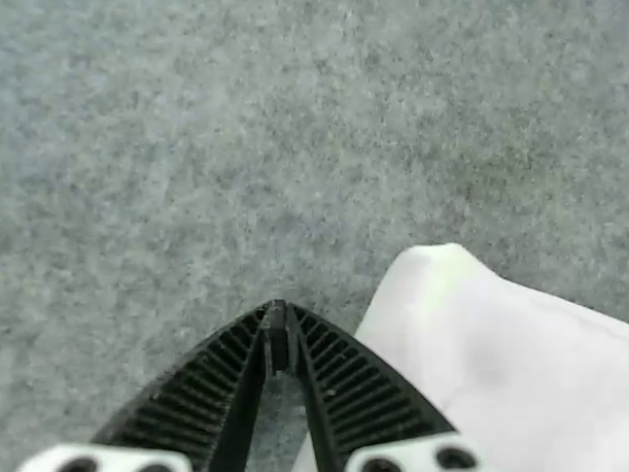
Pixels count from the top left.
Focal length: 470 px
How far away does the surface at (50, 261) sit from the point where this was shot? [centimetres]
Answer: About 12.1 centimetres from the camera.
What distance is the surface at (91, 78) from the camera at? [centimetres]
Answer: The camera is 12.9 centimetres from the surface at (91, 78).
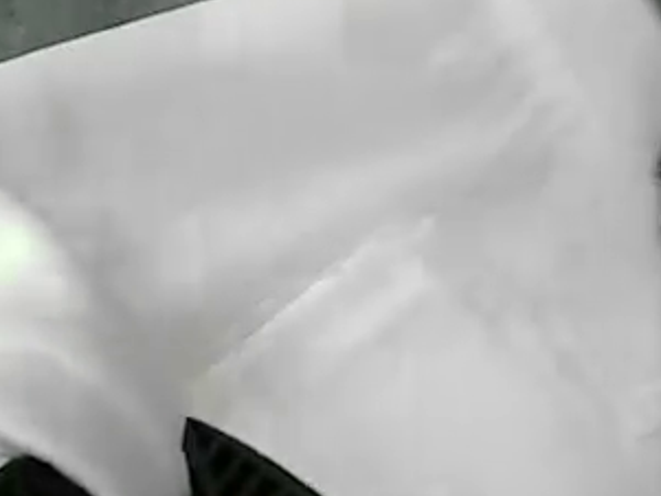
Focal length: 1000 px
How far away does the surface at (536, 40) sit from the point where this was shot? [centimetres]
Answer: About 22.1 centimetres from the camera.
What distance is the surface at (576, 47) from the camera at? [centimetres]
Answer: The camera is 22.2 centimetres from the surface at (576, 47).
